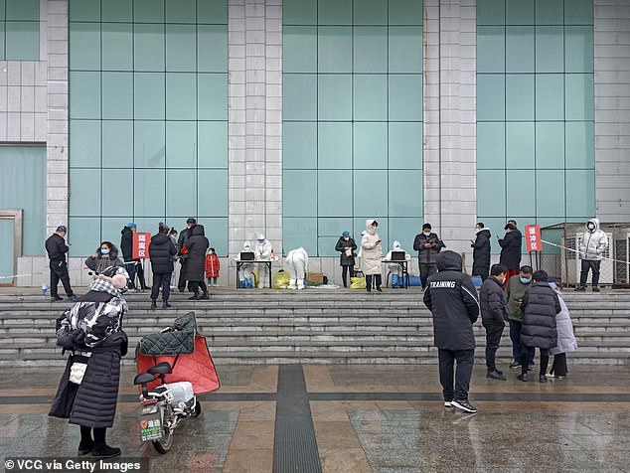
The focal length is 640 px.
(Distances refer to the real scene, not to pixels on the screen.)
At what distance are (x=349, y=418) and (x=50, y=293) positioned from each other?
416 inches

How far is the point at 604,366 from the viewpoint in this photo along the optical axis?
11391 millimetres

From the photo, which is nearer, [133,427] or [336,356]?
[133,427]

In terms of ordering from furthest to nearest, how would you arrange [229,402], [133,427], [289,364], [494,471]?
[289,364] → [229,402] → [133,427] → [494,471]

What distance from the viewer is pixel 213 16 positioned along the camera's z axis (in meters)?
21.2

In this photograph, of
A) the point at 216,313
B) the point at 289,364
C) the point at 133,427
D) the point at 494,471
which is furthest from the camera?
the point at 216,313

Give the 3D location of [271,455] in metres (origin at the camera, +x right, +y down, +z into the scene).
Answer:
(-0.40, 2.03, 5.96)

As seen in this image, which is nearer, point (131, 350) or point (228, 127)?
point (131, 350)

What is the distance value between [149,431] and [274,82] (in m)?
16.9

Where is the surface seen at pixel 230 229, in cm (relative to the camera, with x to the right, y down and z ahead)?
(-276, -24, 2086)

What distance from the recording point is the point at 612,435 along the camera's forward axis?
661 centimetres

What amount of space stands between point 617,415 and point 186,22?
18147 mm

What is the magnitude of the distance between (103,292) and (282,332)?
725 centimetres

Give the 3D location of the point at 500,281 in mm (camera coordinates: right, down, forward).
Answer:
(2893, 706, 10031)

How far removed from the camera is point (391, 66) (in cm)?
2130

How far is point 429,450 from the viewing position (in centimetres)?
609

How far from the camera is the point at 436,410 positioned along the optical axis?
7727 millimetres

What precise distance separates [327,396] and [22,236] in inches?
617

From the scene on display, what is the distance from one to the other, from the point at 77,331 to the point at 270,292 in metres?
10.1

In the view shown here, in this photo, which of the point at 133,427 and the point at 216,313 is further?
the point at 216,313

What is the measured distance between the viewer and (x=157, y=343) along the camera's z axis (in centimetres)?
677

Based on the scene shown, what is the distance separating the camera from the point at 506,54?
21.4 meters

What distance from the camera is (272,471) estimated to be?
554 cm
